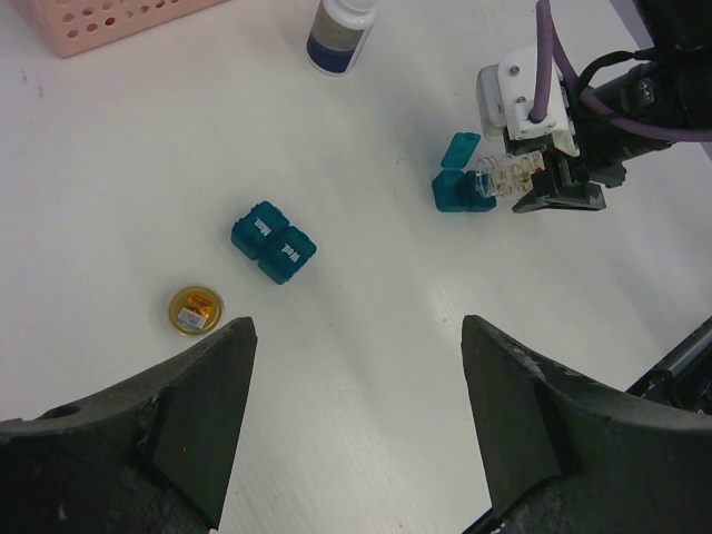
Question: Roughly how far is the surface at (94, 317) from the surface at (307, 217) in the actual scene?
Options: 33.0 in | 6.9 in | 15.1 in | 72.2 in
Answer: 6.9 in

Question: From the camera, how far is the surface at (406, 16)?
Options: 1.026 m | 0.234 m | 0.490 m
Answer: 0.490 m

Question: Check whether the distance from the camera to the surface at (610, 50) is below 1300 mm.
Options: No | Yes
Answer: Yes

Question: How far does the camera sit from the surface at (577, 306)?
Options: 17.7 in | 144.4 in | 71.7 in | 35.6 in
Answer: 17.7 in

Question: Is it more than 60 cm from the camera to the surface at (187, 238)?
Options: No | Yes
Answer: No

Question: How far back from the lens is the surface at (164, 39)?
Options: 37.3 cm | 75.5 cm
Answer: 37.3 cm

